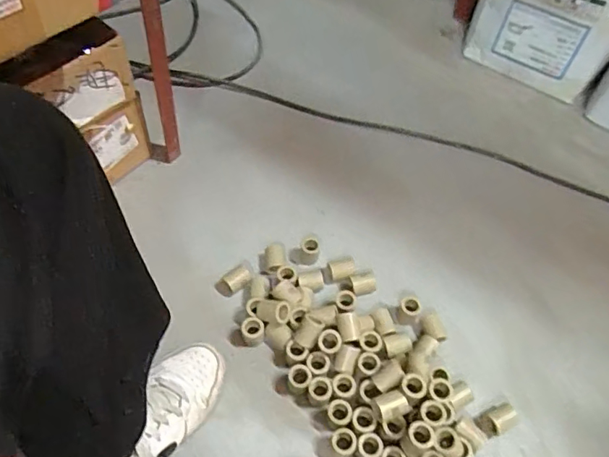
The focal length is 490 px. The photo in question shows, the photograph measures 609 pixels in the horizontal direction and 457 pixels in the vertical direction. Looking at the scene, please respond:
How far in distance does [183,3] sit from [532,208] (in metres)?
0.832

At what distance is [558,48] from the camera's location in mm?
879

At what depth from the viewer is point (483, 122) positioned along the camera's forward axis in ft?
3.403

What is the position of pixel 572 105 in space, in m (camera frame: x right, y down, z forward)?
(0.516, -0.238, 0.952)

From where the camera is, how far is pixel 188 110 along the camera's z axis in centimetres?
86.5

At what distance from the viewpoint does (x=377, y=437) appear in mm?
562

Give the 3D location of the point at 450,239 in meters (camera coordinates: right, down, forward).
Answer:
(0.226, 0.017, 0.765)

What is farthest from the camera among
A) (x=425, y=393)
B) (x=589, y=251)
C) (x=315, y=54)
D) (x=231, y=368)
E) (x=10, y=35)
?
(x=315, y=54)

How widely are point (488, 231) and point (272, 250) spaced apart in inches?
13.46

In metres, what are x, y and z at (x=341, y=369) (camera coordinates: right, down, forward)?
(0.045, 0.174, 0.608)

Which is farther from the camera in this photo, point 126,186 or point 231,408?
point 126,186

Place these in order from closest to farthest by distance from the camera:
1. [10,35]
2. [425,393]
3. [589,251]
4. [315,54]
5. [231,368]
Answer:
[10,35] < [425,393] < [231,368] < [589,251] < [315,54]

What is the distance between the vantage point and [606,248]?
2.400 feet

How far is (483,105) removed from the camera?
40.32 inches

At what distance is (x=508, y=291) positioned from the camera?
71.7cm

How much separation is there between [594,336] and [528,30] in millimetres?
553

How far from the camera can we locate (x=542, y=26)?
2.863 ft

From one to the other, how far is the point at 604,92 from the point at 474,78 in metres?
0.237

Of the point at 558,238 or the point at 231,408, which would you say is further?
the point at 558,238

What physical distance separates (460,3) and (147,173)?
0.764 metres

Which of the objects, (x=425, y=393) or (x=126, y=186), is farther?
(x=126, y=186)

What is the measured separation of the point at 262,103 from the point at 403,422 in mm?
577

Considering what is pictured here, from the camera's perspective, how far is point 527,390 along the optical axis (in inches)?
24.48
